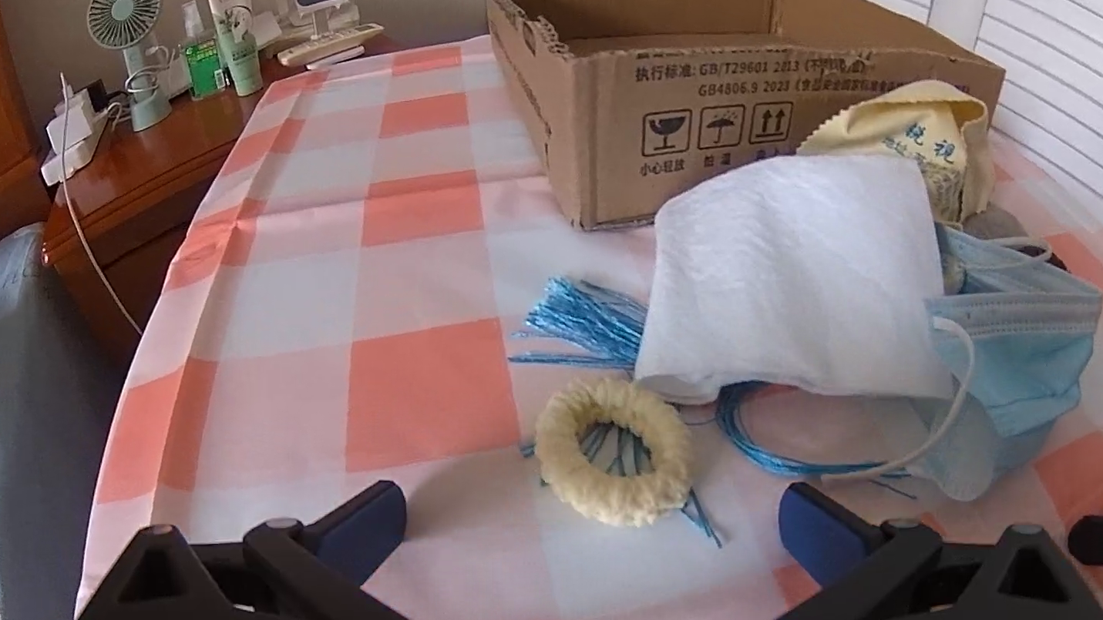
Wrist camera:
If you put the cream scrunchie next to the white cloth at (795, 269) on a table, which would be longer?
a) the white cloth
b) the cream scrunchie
a

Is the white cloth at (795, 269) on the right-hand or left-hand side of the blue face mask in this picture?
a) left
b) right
a

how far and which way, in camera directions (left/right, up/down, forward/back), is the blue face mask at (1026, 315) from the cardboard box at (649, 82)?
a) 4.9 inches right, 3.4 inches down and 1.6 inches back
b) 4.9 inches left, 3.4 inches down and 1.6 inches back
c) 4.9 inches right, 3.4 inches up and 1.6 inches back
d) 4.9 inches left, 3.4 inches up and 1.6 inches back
a

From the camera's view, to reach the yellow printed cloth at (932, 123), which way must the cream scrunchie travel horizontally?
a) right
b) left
a

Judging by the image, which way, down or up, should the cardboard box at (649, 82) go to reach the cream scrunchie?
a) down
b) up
a

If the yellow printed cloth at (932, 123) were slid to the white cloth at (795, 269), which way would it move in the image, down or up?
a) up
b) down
b

